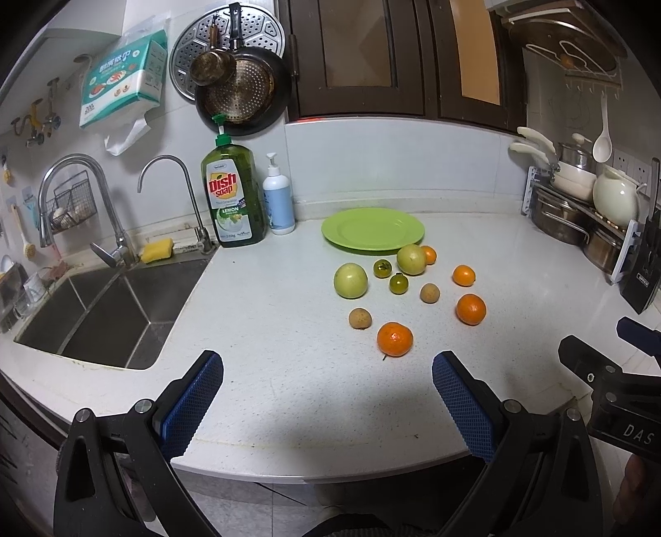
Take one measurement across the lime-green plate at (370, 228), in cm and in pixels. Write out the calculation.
Physical span ≈ 22.3 cm
Opposite edges: (321, 229), (424, 229)
Span in the image = 424 - 321 = 103 px
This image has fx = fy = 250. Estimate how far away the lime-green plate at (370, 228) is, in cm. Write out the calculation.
Depth = focal length * physical span / span in the image = 250 * 22.3 / 103 = 54.1 cm
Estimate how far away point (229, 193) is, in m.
0.474
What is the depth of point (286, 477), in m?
0.174
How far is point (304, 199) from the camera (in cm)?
62.7
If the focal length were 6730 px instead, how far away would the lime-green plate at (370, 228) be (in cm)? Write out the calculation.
Depth = focal length * physical span / span in the image = 6730 * 22.3 / 103 = 1457.1 cm
